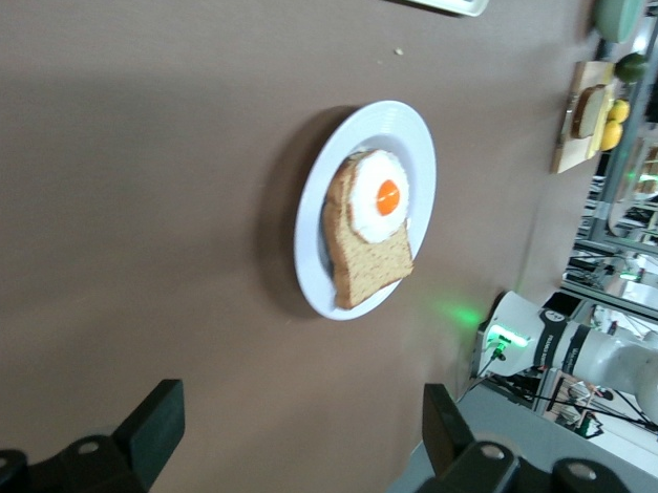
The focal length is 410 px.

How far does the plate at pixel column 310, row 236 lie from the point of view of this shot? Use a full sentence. In this image, the depth of the plate at pixel column 310, row 236 is roughly 35.1 centimeters.
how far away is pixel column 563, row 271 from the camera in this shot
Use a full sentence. Pixel column 563, row 271 appears at a camera distance of 144.8 centimeters.
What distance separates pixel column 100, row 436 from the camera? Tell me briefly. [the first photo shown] The camera depth at pixel column 100, row 436 is 11.0 centimeters.
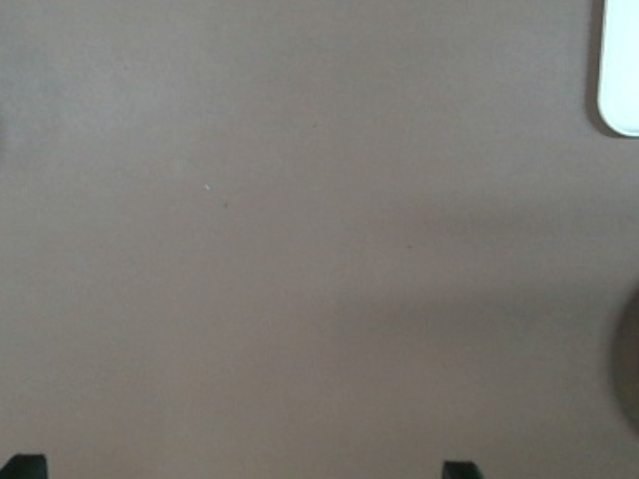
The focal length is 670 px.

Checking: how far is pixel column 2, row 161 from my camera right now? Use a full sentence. Looking through the camera, pixel column 2, row 161 is about 58.0 centimeters away.
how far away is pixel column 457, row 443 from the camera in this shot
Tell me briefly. Pixel column 457, row 443 is at a depth of 64.4 centimeters.
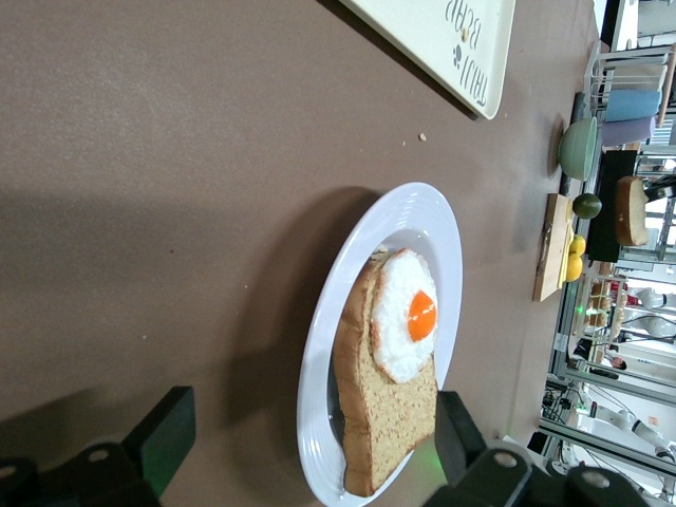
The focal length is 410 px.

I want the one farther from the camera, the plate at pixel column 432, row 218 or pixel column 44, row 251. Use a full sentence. In this photo, of the plate at pixel column 432, row 218 and pixel column 44, row 251, the more distant one is the plate at pixel column 432, row 218.
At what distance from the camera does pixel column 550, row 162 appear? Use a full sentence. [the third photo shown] The distance between the lens and pixel column 550, row 162 is 83.0 centimeters.
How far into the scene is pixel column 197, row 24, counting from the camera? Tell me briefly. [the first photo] The camera depth at pixel column 197, row 24 is 25.8 centimeters.
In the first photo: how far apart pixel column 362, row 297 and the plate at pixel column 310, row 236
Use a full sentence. The straight-line distance between pixel column 362, row 297 and the plate at pixel column 310, row 236 is 9.4 centimeters.
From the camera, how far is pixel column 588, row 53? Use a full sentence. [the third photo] The distance from the camera to pixel column 588, row 53 is 103.1 centimeters.
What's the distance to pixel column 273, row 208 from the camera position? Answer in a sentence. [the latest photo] The camera's distance to pixel column 273, row 208 comes out to 21.1 centimeters.
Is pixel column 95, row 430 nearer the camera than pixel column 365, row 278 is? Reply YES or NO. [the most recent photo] YES
